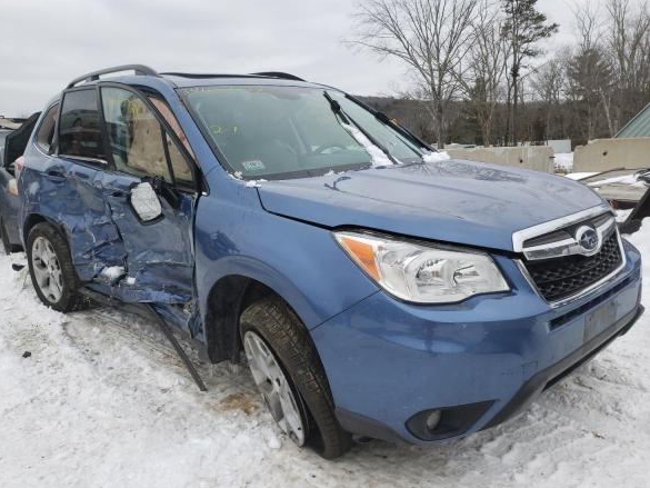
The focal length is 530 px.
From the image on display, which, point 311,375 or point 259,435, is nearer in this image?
point 311,375

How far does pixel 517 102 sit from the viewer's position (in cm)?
3723

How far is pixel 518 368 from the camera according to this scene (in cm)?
188

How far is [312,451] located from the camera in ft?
8.06

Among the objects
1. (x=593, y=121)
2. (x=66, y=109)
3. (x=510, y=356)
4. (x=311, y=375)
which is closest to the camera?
(x=510, y=356)

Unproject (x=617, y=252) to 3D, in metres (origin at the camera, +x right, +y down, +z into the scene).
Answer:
(1.39, 0.04, 2.51)

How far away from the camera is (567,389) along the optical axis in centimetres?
290

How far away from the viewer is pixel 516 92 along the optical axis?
1346 inches

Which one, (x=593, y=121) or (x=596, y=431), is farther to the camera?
(x=593, y=121)

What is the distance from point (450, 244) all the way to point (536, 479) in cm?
111

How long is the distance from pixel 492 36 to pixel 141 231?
28612mm

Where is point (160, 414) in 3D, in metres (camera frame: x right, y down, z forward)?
(-0.88, 0.91, 2.87)

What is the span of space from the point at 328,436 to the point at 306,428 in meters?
0.13

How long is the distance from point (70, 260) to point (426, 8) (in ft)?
82.7

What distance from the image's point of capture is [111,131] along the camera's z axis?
3.50 meters

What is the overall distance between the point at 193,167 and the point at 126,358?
158 centimetres

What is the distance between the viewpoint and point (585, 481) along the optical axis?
220 cm

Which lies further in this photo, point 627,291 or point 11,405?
point 11,405

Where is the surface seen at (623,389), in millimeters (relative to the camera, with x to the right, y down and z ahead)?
(1628, 793, 2882)

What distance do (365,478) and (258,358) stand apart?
73 centimetres

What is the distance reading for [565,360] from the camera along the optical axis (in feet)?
6.62

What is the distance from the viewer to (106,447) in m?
2.61

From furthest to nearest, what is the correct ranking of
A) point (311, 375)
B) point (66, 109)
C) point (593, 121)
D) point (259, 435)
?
point (593, 121) → point (66, 109) → point (259, 435) → point (311, 375)
